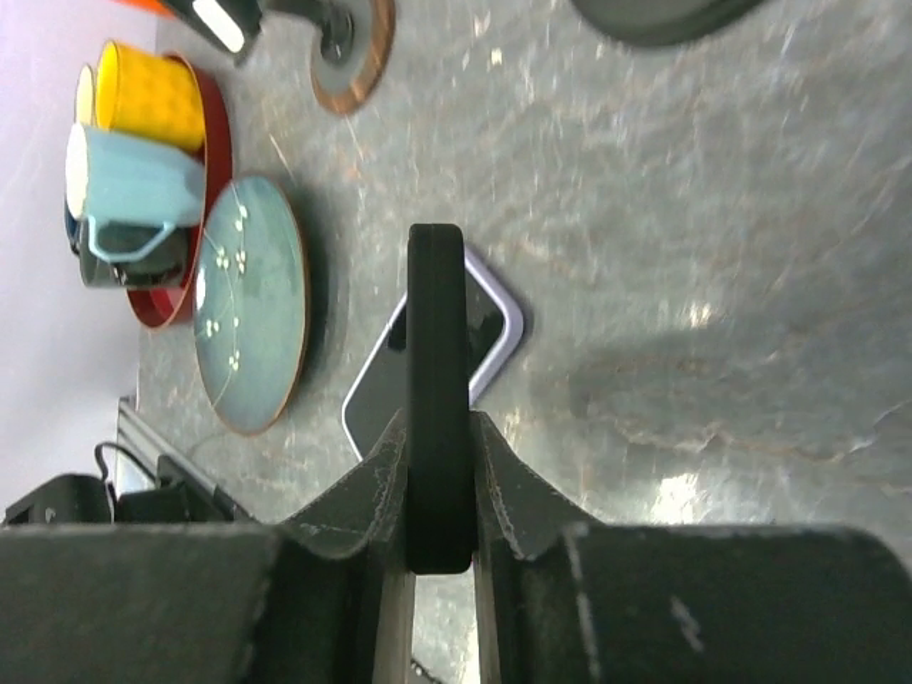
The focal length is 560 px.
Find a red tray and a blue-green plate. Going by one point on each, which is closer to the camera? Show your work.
Red tray: pixel (160, 307), depth ~ 67.0 cm
Blue-green plate: pixel (251, 291), depth ~ 48.0 cm
Depths: 48.0 < 67.0
Answer: blue-green plate
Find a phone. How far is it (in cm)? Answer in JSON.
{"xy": [375, 398], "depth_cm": 34.8}
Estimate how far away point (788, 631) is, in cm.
3.0
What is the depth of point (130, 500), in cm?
54.1
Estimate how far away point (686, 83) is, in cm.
22.1
